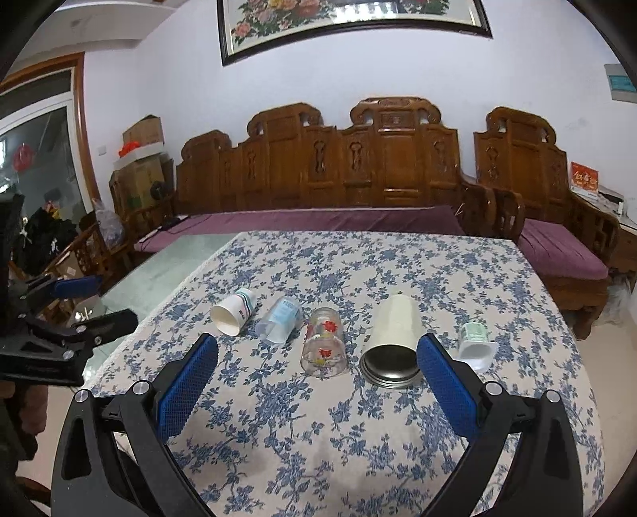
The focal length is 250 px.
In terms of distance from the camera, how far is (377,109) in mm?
1155

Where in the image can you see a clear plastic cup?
(280,320)

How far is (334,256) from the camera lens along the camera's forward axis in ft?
2.21

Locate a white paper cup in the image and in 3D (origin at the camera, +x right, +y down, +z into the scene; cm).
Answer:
(233,311), at (-15.3, 8.0, 42.5)

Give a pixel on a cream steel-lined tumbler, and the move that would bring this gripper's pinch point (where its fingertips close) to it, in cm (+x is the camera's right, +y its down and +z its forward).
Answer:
(392, 336), offset (9.5, 5.1, 16.4)

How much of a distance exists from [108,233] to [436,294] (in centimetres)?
208.6

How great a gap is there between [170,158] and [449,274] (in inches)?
91.74

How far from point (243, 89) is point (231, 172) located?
2.058ft

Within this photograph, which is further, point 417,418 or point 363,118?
point 363,118

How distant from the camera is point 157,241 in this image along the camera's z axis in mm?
1364

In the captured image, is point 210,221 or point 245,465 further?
point 210,221

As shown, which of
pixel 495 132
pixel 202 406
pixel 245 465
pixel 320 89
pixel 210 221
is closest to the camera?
pixel 245 465

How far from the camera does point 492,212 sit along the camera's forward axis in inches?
25.98

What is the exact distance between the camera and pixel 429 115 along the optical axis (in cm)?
107.1

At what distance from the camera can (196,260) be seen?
77.4 centimetres

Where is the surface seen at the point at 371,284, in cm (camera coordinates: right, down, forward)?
(12.2, 3.6, 54.1)

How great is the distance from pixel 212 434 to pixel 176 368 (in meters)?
0.29

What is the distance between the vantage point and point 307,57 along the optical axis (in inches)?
43.42

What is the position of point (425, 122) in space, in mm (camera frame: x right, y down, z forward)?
(610, -820, 1109)

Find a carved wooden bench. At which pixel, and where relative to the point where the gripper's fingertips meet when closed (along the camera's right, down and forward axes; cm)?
(358, 179), offset (23.8, -54.5, 120.6)

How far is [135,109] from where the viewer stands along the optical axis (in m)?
1.57

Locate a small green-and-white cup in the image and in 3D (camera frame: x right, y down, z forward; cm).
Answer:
[475,342], at (22.4, 10.6, 28.4)
